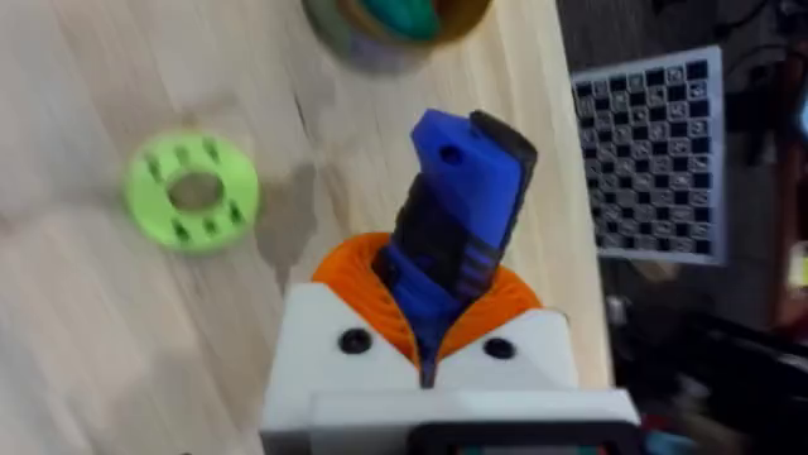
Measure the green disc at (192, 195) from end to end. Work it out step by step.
True size: about 8.5 cm
Opposite edges: (192, 132), (192, 250)
Size in the image = 250 - 132 = 118 px
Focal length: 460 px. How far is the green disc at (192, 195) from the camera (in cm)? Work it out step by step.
Distance = focal length * true size / size in the image = 460 * 8.5 / 118 = 33.1 cm
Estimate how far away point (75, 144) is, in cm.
31.1
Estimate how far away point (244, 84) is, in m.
0.361
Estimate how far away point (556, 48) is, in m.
0.519
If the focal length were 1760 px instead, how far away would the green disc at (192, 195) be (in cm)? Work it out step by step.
Distance = focal length * true size / size in the image = 1760 * 8.5 / 118 = 126.8 cm
